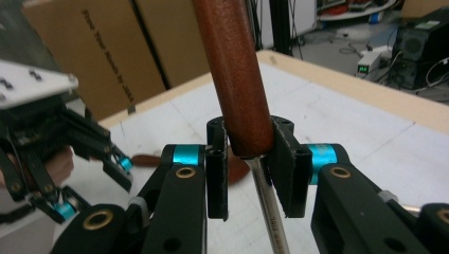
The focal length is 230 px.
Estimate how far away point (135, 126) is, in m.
0.503
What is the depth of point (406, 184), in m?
0.254
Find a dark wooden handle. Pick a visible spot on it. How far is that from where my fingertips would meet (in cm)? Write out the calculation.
Where the fingertips would meet: at (242, 144), depth ≈ 11.2 cm
Dark wooden handle: at (223, 23), depth ≈ 8.2 cm
Ahead = object depth - fingertip depth = 8.2 - 11.2 = -3.0 cm
Right of the fingertips ≈ -0.9 cm
Down from the fingertips ≈ -4.5 cm
Straight-line distance = sqrt(ahead^2 + right^2 + down^2) = sqrt((-3.0)^2 + (-0.9)^2 + (-4.5)^2) = 5.5 cm
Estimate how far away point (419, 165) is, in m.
0.267
